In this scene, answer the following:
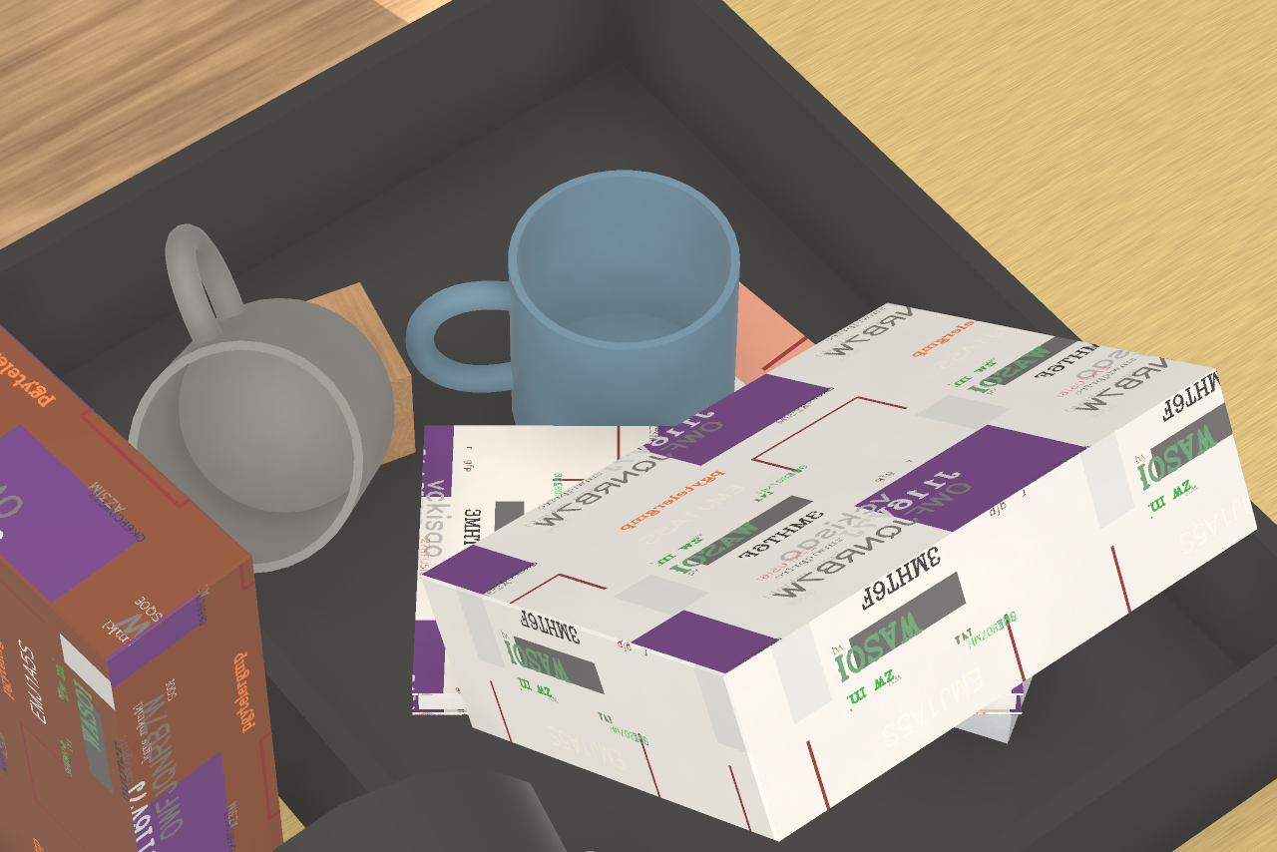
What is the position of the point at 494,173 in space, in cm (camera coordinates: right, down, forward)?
(-5.4, -9.5, 159.4)

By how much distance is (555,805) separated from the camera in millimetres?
1427

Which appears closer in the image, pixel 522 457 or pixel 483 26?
pixel 522 457

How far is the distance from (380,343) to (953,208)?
23.8 cm

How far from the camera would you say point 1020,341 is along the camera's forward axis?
4.516 ft

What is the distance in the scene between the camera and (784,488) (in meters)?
1.324

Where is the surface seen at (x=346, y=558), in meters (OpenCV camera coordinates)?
(-0.102, 0.046, 1.487)

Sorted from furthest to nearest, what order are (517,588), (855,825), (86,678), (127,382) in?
(127,382) → (855,825) → (517,588) → (86,678)

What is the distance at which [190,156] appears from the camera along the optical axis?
1503mm

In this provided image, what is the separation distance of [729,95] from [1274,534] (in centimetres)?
28.4

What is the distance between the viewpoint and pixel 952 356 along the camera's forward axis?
1381 millimetres

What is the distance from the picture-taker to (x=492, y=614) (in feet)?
4.317

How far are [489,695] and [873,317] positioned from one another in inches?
7.72

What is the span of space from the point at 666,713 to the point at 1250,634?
0.904 ft

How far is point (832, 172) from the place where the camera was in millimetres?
1528

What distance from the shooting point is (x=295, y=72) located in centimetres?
243.2

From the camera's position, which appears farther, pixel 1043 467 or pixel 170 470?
pixel 170 470
